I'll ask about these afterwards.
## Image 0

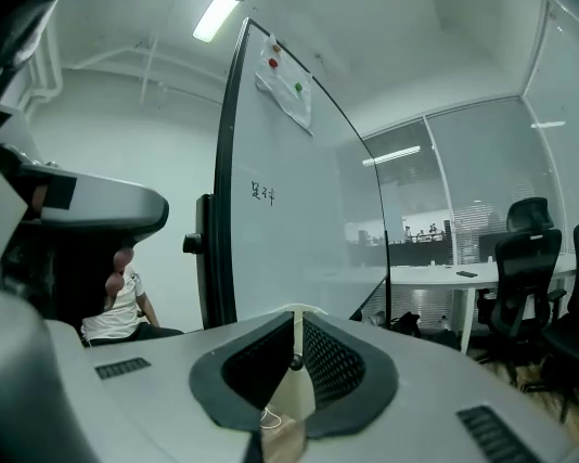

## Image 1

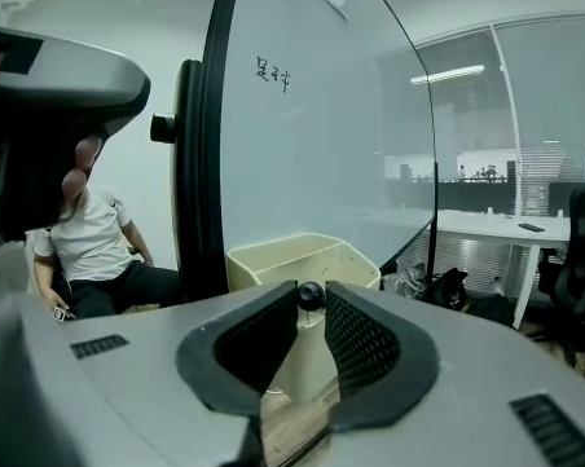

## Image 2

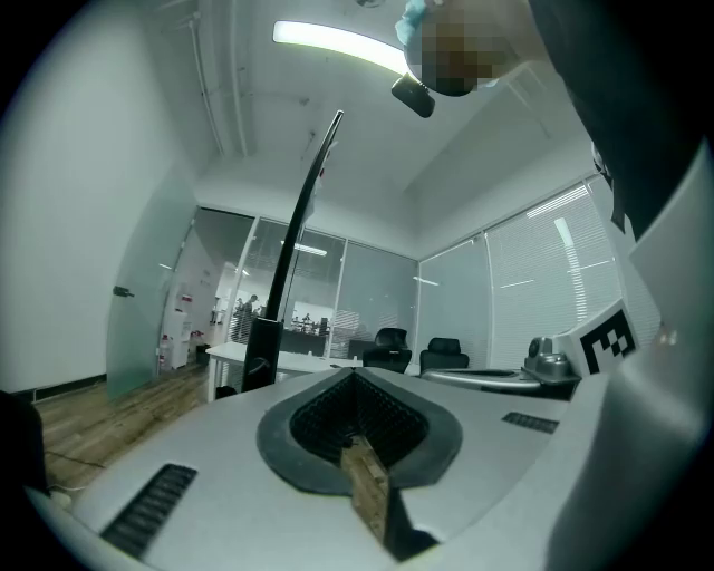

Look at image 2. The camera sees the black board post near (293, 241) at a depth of 24.1 centimetres.
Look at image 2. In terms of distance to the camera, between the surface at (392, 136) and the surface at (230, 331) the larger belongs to the surface at (392, 136).
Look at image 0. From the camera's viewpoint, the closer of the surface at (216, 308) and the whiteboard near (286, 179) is the surface at (216, 308).
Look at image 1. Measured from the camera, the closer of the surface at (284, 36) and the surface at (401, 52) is the surface at (284, 36).
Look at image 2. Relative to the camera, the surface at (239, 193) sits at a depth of 188.2 centimetres.
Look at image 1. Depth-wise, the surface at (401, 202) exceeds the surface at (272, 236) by 30.9 centimetres.
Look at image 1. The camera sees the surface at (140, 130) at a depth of 135.4 centimetres.
